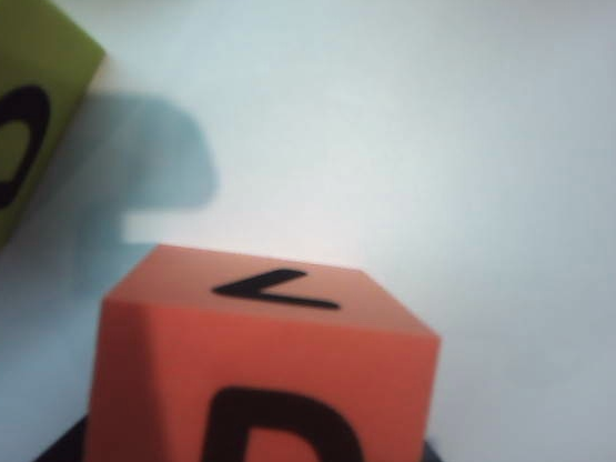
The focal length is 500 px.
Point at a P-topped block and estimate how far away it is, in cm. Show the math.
Pixel: (249, 370)
Edge pixels: (96, 362), (429, 399)
Size in the image = √((429 - 96)² + (399 - 362)²) = 335 px
Actual size ≈ 4.8 cm
Distance = focal length × actual size / size in the image = 500 × 4.8 / 335 = 7.2 cm
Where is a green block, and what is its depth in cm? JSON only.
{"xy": [14, 63], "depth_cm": 7.5}
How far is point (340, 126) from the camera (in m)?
0.122
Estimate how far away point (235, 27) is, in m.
0.116
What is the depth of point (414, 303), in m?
0.129
